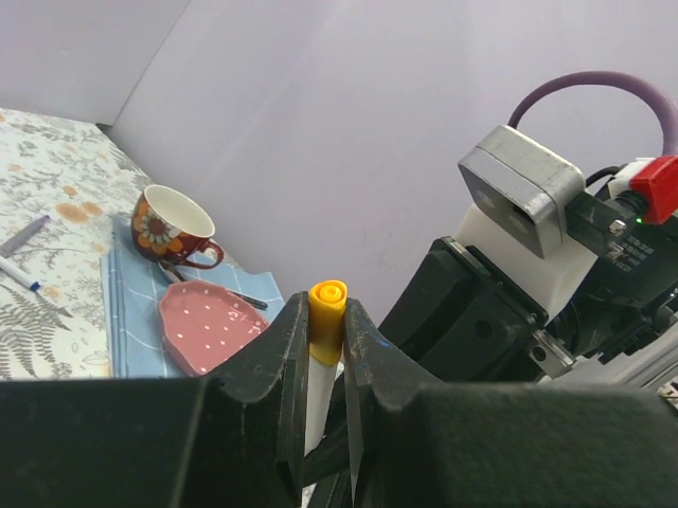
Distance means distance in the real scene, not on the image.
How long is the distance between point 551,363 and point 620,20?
0.699 m

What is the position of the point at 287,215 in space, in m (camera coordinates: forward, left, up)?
(0.793, 0.082, 0.081)

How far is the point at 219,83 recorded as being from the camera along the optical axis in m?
0.788

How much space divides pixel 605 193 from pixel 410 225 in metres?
0.603

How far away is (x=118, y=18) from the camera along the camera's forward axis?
0.688 metres

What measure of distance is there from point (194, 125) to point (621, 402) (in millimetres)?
877

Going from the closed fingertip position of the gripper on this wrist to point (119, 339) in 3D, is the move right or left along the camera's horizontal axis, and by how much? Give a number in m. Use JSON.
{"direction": "left", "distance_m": 0.222}

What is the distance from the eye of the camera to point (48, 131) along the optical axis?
0.666 m

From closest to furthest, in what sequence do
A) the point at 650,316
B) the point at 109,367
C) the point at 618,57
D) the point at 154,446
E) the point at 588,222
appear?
the point at 154,446 < the point at 588,222 < the point at 650,316 < the point at 109,367 < the point at 618,57

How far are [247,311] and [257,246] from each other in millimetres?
208

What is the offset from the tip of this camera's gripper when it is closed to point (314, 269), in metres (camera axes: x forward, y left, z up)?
(0.648, 0.030, -0.004)

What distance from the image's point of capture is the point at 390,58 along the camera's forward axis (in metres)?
0.706

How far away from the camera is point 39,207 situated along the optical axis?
517 mm

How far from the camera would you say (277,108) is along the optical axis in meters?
0.768

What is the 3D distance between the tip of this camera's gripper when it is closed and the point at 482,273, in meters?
0.077

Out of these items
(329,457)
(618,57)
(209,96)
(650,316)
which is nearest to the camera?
(329,457)

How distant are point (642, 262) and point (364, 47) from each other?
0.641 metres

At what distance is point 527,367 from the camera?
0.179 metres

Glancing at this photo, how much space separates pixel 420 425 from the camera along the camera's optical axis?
3.7 cm

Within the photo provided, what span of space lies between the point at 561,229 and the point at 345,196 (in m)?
0.621

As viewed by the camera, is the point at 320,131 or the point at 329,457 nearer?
the point at 329,457

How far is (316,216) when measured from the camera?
0.780 meters

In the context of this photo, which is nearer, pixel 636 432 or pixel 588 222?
pixel 636 432

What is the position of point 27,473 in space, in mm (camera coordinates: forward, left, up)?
(29, 22, -15)

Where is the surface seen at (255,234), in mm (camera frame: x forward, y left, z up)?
(813, 146, 46)

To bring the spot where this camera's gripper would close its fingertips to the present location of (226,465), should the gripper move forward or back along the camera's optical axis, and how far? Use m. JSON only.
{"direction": "back", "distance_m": 0.103}
